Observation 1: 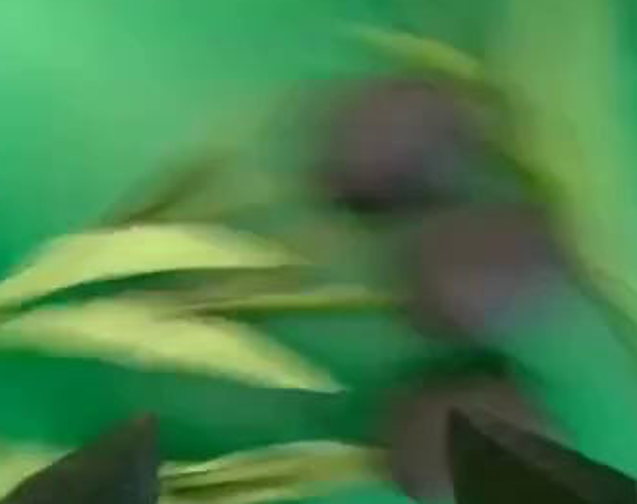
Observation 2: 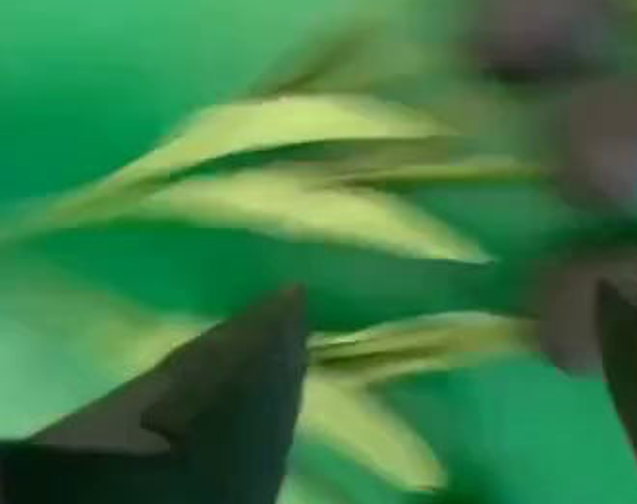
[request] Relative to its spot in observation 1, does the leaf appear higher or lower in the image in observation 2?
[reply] higher
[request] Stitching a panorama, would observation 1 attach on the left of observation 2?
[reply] no
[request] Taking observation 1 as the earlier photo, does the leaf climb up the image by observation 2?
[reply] yes
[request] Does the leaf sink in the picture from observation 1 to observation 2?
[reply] no
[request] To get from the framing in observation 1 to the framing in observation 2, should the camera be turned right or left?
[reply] left
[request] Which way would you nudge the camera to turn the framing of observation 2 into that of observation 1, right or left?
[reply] right
